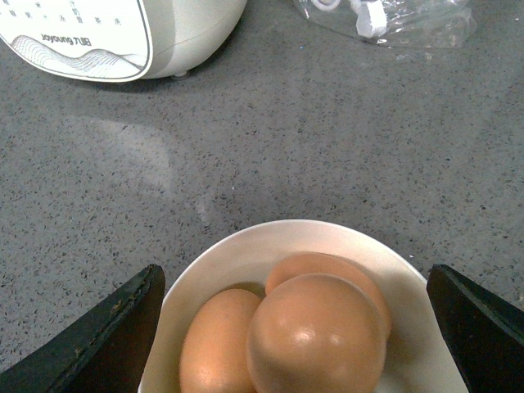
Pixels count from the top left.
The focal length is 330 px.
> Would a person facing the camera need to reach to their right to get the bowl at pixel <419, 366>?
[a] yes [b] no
b
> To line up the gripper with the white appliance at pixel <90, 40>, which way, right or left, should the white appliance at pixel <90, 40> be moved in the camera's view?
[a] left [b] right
b
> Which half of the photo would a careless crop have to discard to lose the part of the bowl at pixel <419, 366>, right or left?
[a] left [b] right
b
